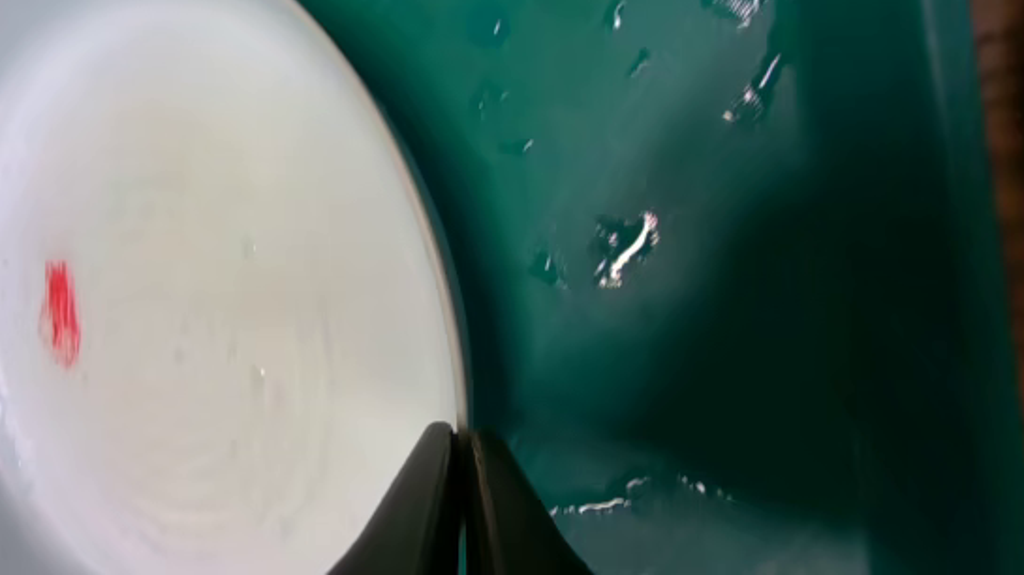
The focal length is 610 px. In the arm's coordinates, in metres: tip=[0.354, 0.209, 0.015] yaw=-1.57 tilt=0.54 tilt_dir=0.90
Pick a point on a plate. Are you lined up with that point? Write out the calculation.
Plate: at (168, 327)
Where the gripper would land: (508, 410)
Gap right in the image ≈ -0.088 m
Gap up in the image ≈ 0.005 m
Image right, in the arm's axes = (cos(yaw), sin(yaw)) = (cos(-1.57), sin(-1.57)) = (0.001, -1.000)
Image up, in the arm's axes = (-sin(yaw), cos(yaw)) = (1.000, 0.001)
Move = gap right × image right + gap up × image up = -0.088 × (0.001, -1.000) + 0.005 × (1.000, 0.001) = (0.005, 0.088) m
New position = tip + move = (0.354, 0.209) + (0.005, 0.088) = (0.359, 0.297) m
Distance to move = √(0.005² + 0.088²) = 0.088 m
Lined up (within 0.02 m)? 0.088 ≥ 0.02, so no
